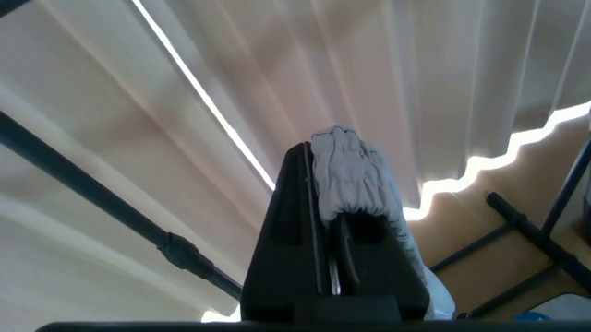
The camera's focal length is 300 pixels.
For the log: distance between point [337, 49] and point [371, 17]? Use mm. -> They're about 84 millimeters apart.
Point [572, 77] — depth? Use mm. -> 915 millimeters, roughly.
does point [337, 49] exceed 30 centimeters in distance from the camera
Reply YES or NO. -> YES.
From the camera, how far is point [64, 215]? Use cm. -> It's roughly 61.1 centimeters from the lens.
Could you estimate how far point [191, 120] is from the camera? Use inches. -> It's 23.3 inches away.
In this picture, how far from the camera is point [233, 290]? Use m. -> Approximately 0.480 meters.
